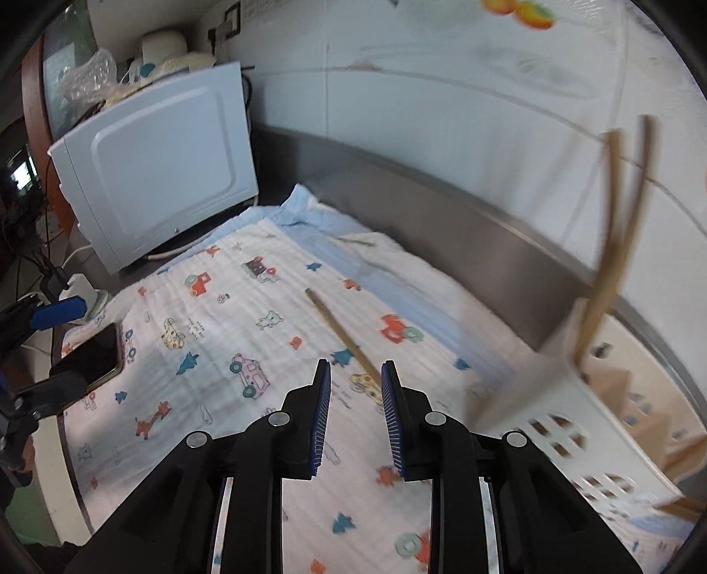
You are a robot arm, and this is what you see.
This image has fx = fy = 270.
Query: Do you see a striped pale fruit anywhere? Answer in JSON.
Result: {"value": false}
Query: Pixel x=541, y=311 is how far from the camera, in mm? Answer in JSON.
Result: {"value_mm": 215}
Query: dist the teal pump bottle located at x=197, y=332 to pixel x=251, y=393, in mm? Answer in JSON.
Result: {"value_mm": null}
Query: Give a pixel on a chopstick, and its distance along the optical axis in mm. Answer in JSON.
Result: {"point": [340, 329], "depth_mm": 267}
